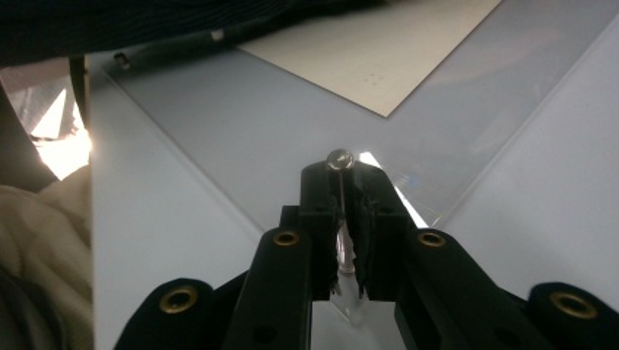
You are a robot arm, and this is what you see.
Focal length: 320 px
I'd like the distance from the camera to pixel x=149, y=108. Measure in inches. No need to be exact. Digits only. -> 8
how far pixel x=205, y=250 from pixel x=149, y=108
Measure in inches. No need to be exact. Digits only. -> 5
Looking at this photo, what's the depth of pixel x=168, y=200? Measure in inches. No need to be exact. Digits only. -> 6
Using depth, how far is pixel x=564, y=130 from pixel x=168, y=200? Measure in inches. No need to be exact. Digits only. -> 8
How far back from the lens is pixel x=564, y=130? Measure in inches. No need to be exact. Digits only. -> 6
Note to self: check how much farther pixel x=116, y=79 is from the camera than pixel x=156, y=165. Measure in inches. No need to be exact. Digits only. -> 2
